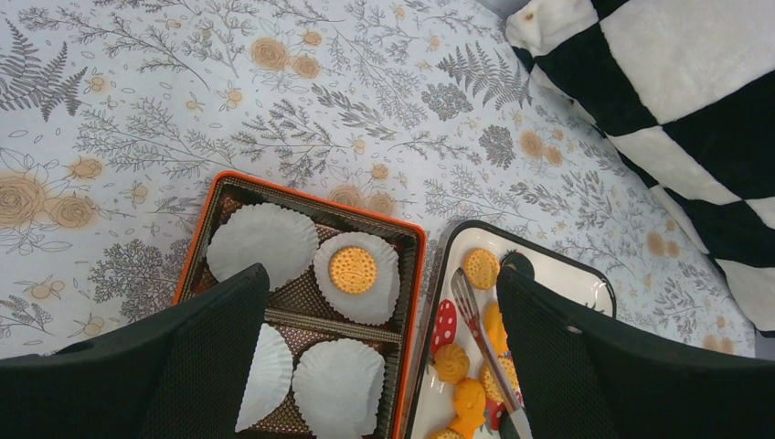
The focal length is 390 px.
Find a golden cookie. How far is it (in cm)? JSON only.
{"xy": [354, 265], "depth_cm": 39.0}
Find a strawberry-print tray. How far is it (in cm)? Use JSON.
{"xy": [574, 279], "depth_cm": 51.6}
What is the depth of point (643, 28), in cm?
43.7
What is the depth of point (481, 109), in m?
0.53
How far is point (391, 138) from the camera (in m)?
0.46
